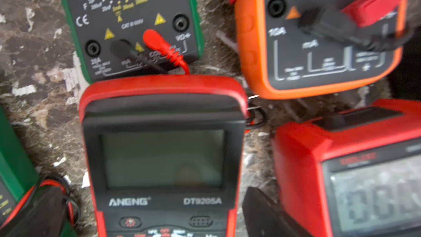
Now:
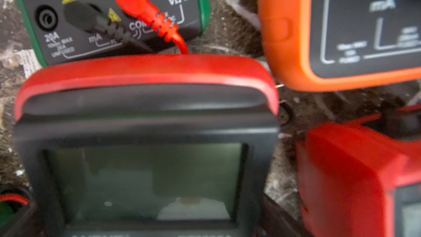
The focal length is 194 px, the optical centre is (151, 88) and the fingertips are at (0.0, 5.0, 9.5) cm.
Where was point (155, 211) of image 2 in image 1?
[168, 180]
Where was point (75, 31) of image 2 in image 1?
[112, 57]
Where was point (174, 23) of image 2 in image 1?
[180, 52]
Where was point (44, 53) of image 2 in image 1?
[89, 72]
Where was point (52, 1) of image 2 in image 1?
[97, 37]
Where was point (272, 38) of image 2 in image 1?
[245, 63]
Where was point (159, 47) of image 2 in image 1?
[169, 68]
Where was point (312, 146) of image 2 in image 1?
[279, 139]
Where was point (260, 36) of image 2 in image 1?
[239, 61]
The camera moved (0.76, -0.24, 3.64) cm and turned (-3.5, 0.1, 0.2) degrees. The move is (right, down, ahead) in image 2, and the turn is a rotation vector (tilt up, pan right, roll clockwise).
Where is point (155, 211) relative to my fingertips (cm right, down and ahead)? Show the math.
In image 1: (168, 180)
Lens distortion: small
Corrected for the turn = (168, 180) rotated by (3.5, -0.1, -0.2) degrees = (168, 166)
Shift in y = 166 - 211 = -45 px
Pixels from centre = 166 - 88 = 78 px
Depth = (focal length * move down - pixels from centre * move ahead) / shift = (194 * (-0.24) - 78 * 3.64) / (-45) = (-46.56 - 283.92) / (-45) = -330.48 / (-45) = 7.3 cm
Right of the camera ≈ 0.2 cm
Down from the camera ≈ 4.4 cm
Offset = (right, down, depth) - fingertips = (0.2, 4.4, 7.3) - (0.0, 5.0, 9.5) = (0.2, -0.6, -2.2) cm
Between the fingers? maybe
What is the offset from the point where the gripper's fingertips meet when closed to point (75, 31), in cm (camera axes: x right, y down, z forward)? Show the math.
In image 1: (112, 57)
Lens distortion: small
Corrected for the turn = (112, 57) rotated by (3.5, -0.1, -0.2) degrees = (111, 45)
Shift in x = 111 - 75 = 36 px
Pixels from centre = 111 - 151 = -40 px
Depth = (focal length * move right - pixels from centre * move ahead) / shift = (194 * 0.76 - (-40) * 3.64) / 36 = (147.44 - (-145.6)) / 36 = 293.04 / 36 = 8.1 cm
Right of the camera ≈ -3.2 cm
Down from the camera ≈ -2.2 cm
Offset = (right, down, depth) - fingertips = (-3.2, -2.2, 8.1) - (0.0, 5.0, 9.5) = (-3.2, -7.2, -1.4) cm
Between the fingers? no
